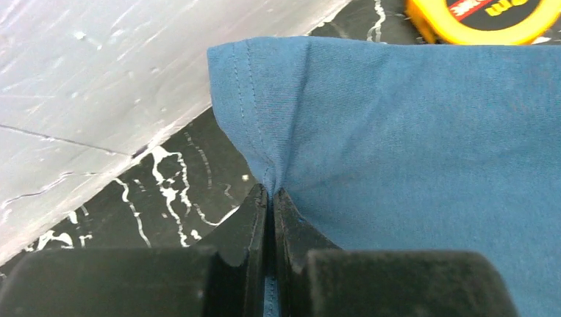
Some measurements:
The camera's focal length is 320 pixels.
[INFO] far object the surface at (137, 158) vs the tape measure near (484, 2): the surface at (137, 158)
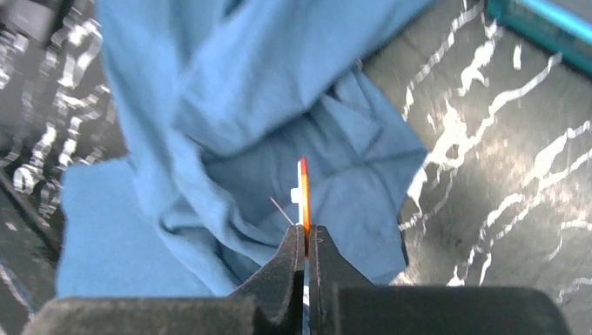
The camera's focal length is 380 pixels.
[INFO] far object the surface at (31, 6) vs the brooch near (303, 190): the surface at (31, 6)
